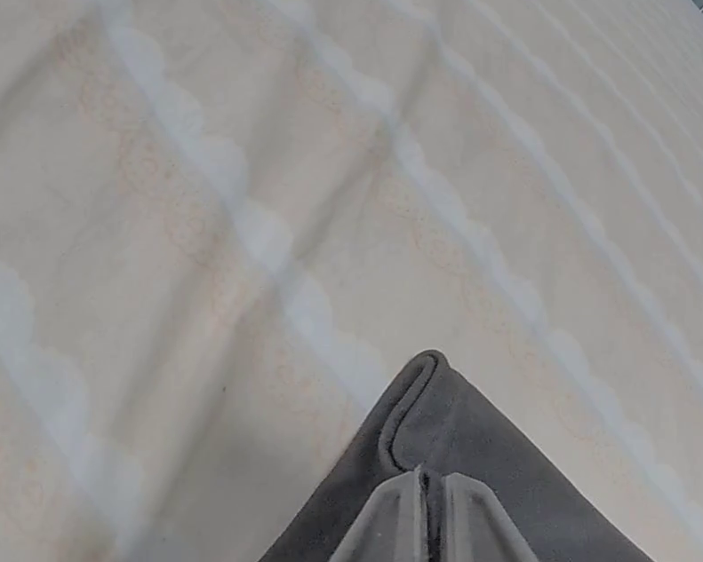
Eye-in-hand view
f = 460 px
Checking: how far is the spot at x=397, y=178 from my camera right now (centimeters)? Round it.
18 centimeters.

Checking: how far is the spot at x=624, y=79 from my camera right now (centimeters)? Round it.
33 centimeters.

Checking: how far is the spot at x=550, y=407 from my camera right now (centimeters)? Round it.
17 centimeters.

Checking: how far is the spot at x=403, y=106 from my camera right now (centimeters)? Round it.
20 centimeters.

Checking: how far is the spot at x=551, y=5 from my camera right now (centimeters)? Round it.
33 centimeters.

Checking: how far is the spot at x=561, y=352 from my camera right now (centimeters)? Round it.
18 centimeters.

